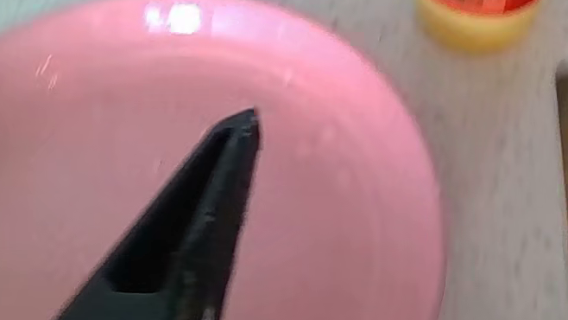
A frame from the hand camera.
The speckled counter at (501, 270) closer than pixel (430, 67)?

yep

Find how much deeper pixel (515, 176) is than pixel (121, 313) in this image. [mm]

111

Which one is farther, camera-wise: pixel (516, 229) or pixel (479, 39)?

pixel (479, 39)

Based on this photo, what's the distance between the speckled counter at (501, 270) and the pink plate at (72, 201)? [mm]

147

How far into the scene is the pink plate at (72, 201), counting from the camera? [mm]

205

